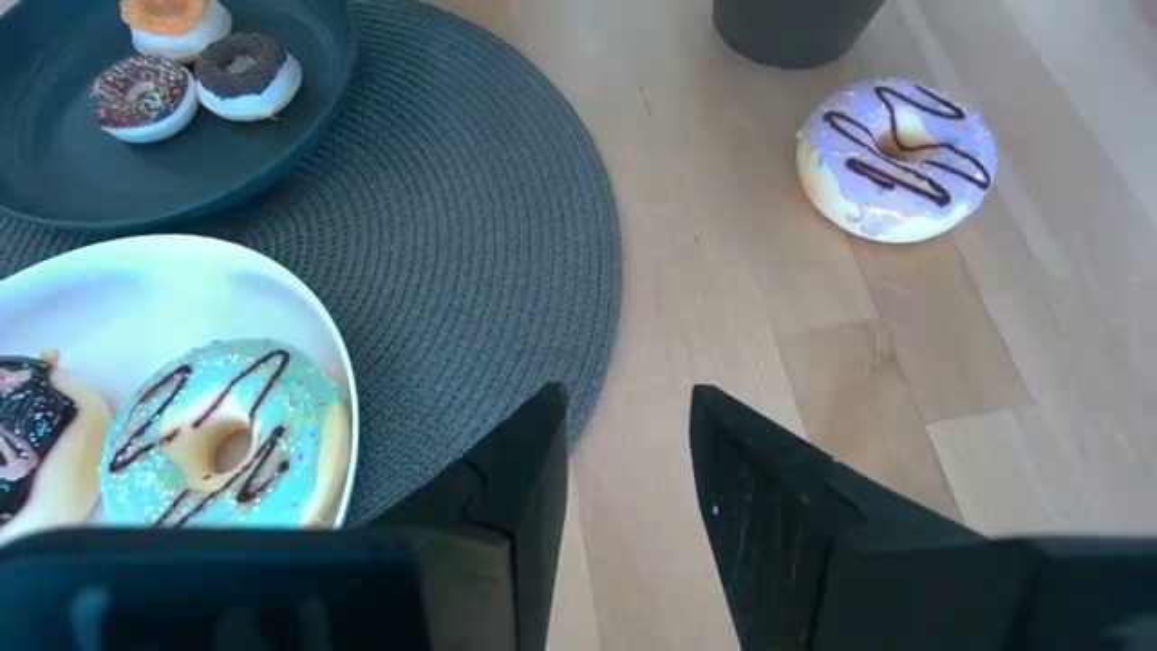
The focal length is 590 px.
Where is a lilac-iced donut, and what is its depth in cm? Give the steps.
Position in the image: (893, 145)
Opposite edges: (812, 114), (976, 209)
Size in the image = √((976 - 812)² + (209 - 114)²) = 190 px
True size ≈ 8.0 cm
Distance = focal length × true size / size in the image = 590 × 8.0 / 190 = 24.8 cm
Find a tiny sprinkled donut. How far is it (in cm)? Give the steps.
Position in the image: (141, 93)
Opposite edges: (91, 98), (196, 98)
Size in the image = 196 - 91 = 105 px
True size ≈ 5.0 cm
Distance = focal length × true size / size in the image = 590 × 5.0 / 105 = 28.1 cm
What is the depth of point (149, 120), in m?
0.286
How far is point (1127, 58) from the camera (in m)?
0.309
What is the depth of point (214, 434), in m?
0.212
